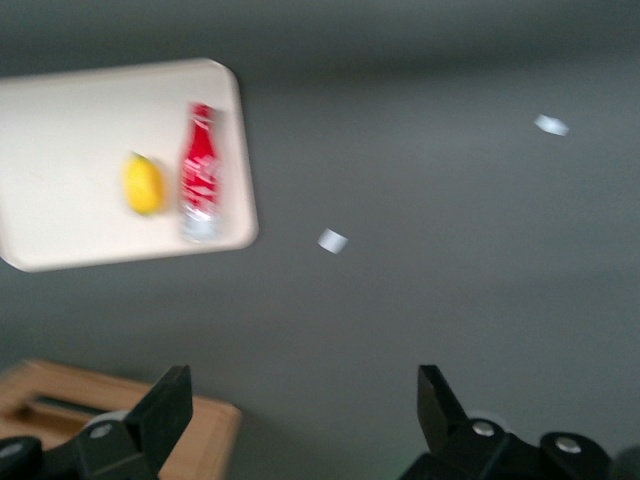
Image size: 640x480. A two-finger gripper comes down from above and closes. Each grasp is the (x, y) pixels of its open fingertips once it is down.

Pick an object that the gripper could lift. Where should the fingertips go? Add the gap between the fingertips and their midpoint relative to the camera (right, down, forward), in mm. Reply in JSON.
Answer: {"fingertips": [[177, 165], [226, 169]], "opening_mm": 71, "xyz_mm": [-177, -106, 554]}

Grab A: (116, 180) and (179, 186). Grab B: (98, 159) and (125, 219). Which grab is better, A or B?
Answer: A

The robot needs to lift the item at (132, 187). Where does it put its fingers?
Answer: [[121, 175], [174, 195]]

